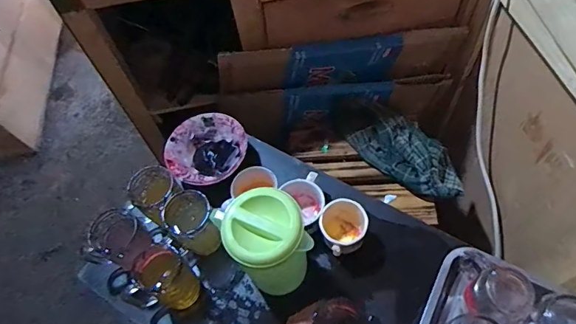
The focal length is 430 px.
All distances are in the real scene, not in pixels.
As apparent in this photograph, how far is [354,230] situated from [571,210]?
1.252 ft

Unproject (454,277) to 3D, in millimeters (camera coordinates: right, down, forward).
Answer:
(266, 184, 683)

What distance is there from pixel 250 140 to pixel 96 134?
136.7 cm

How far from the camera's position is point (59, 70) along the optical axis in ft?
7.677

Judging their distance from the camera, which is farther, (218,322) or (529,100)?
(529,100)

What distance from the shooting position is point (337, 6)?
847 mm

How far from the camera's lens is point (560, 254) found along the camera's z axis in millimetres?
791

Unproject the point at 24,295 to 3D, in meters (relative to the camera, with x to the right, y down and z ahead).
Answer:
(-0.981, 0.497, 1.634)

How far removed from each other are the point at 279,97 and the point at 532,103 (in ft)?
1.649

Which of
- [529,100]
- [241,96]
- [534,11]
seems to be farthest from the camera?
[241,96]

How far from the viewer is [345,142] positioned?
3.244 ft

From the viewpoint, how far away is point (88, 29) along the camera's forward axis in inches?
30.36

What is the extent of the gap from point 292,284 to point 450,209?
0.593 metres

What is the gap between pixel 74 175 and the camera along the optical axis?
185.6cm

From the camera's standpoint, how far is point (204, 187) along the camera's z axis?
0.798 meters

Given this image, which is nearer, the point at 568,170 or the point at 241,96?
the point at 568,170

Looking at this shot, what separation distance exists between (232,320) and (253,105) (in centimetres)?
44.9

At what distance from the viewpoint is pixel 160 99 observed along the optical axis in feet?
3.328

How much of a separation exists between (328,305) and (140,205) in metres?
0.354

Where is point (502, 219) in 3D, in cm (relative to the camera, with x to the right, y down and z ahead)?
(48.7, 13.0, 96.4)

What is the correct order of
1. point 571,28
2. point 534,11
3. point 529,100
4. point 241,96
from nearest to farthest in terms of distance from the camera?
point 571,28, point 534,11, point 529,100, point 241,96

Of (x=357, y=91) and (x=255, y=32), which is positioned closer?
(x=255, y=32)

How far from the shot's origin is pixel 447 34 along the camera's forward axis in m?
0.859
